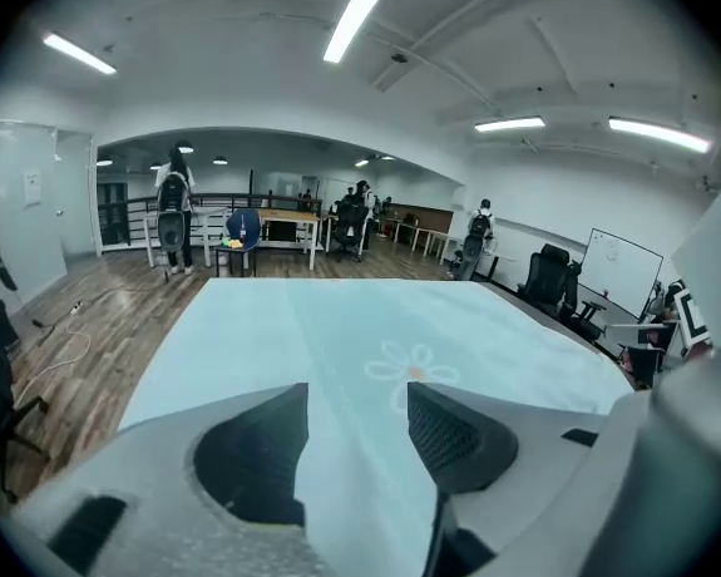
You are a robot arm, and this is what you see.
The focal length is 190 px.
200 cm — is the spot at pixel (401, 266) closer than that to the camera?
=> no
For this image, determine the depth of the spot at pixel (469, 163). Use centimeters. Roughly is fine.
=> Somewhere near 380 cm.
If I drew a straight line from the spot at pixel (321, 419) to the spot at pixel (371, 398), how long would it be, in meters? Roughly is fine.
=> ~0.07 m
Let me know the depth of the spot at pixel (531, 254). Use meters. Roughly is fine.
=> Close to 3.00 m.
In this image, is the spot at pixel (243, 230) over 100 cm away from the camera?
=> yes
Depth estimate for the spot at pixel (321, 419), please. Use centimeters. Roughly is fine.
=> The spot at pixel (321, 419) sits about 18 cm away.
